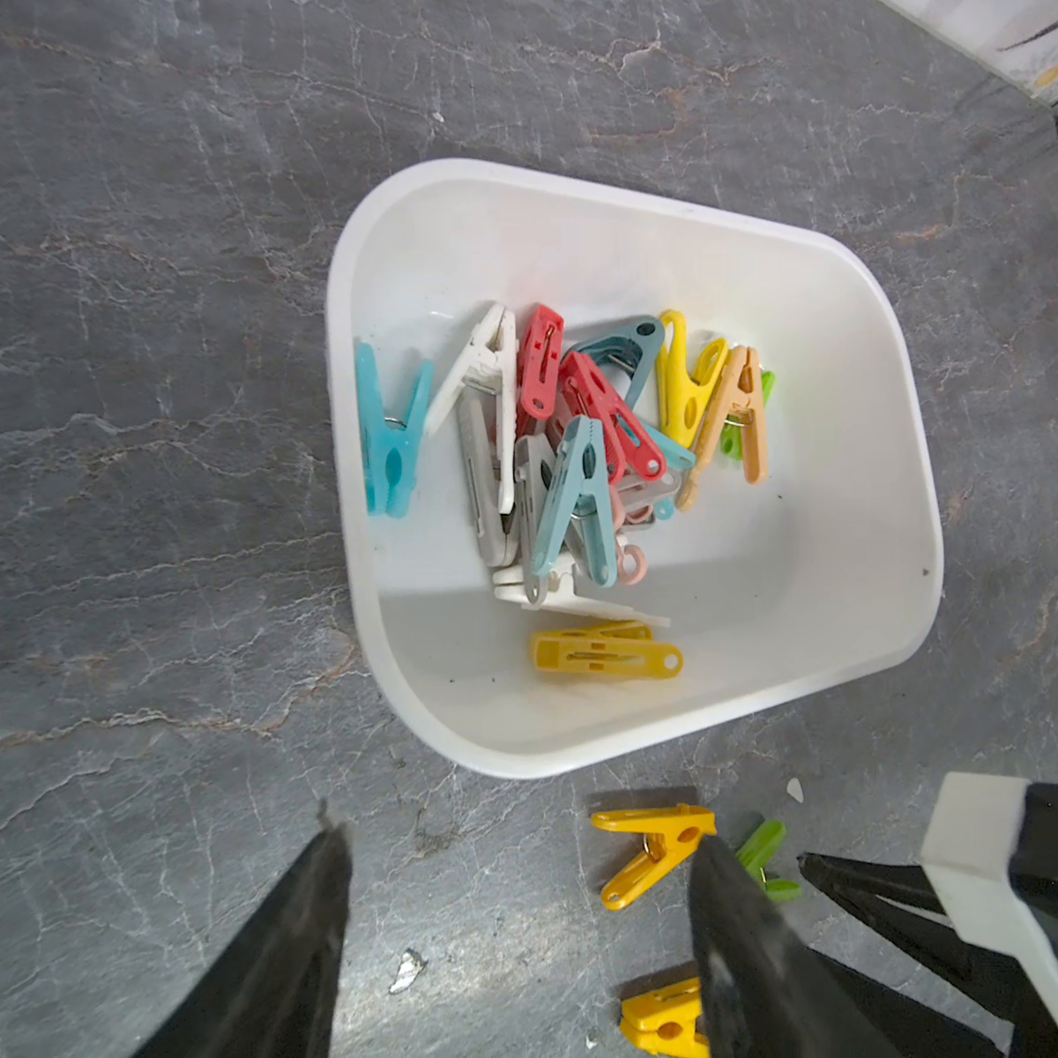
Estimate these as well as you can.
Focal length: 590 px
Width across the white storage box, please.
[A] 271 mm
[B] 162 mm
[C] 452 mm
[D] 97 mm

B

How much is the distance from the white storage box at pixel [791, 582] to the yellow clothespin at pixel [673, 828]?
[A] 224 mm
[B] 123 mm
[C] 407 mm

B

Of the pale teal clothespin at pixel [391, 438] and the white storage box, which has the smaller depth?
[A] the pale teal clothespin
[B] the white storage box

A

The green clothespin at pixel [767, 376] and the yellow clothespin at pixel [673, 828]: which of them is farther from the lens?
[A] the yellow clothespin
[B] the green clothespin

B

